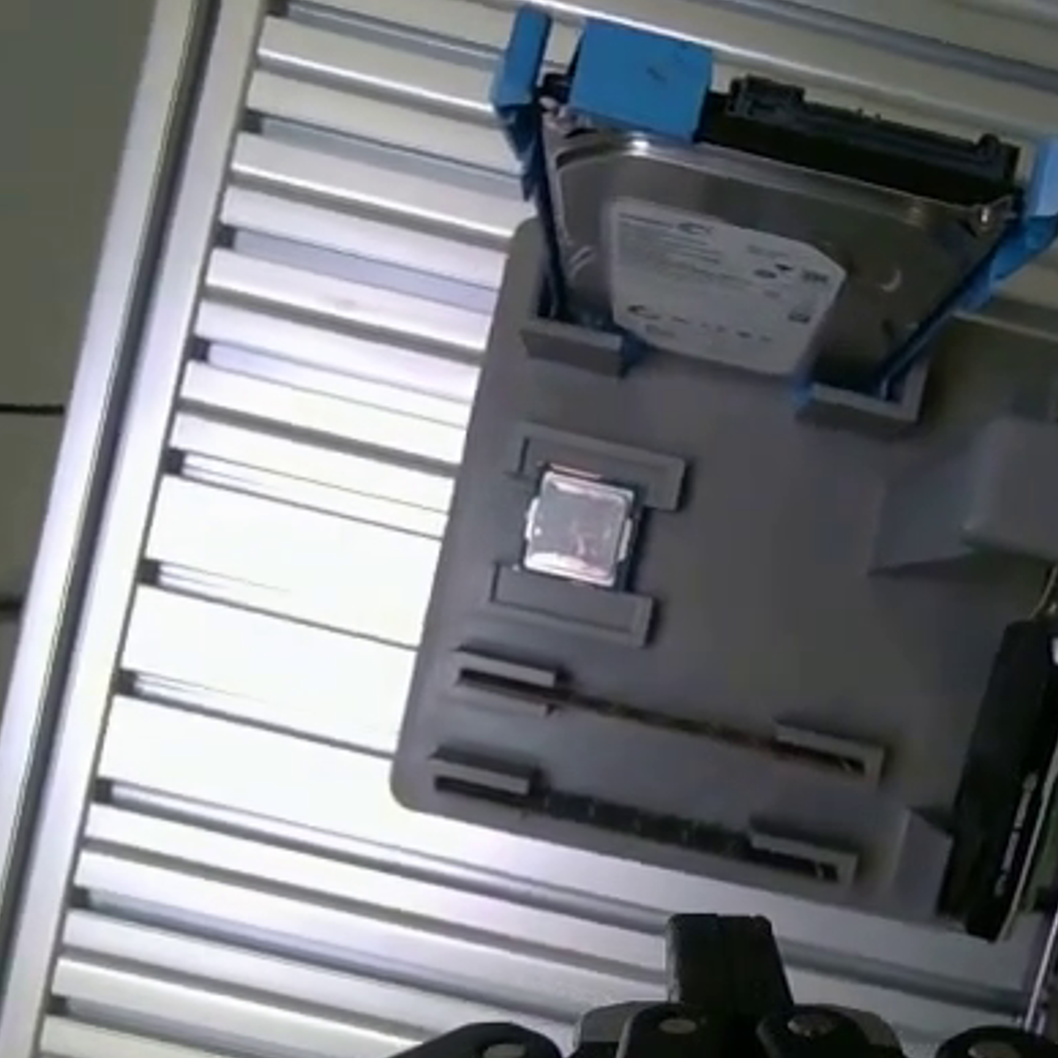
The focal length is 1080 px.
Operator: Reply with right or left: which side of the gray holder at <819, 612> is the processor chip on in the image?
Robot: left
Operator: To bring the processor chip to the upright hard drive, should the robot move it toward the left or the right side of the image?
Robot: right
Operator: The upright hard drive remains still. In the picture, must the processor chip travel down or up to get to it?
Robot: up
Operator: Given a 0.02 metres finger opening, is the processor chip too wide?
Robot: Yes
Operator: To drag the upright hard drive across to the gray holder at <819, 612>, does it go up or down in the image?
Robot: down
